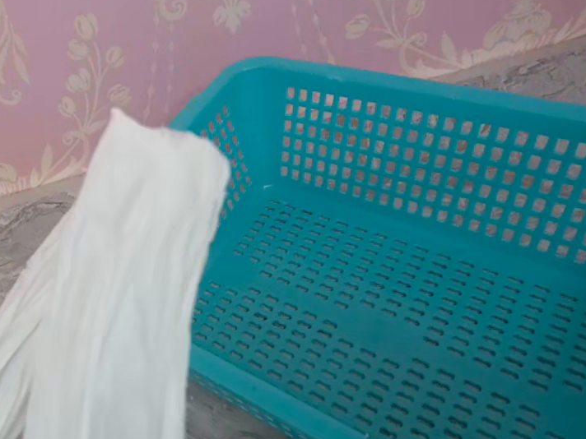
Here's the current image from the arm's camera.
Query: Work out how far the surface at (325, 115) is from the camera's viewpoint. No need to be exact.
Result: Around 475mm
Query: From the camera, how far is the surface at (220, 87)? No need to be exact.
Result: Around 459mm
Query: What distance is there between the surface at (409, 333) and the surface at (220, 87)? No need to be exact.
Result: Around 222mm
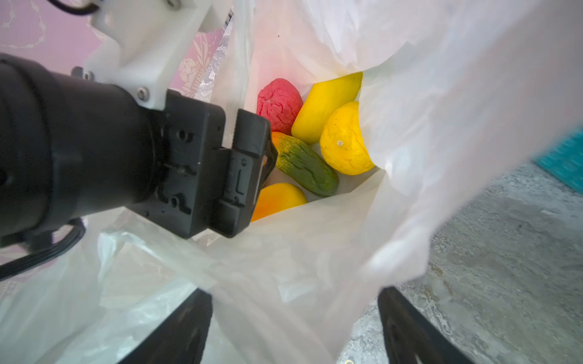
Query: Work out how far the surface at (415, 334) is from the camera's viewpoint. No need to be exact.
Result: Around 65mm
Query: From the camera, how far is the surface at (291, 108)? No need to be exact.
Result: Around 269mm
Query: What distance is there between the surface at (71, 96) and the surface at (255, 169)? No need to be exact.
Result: Around 77mm
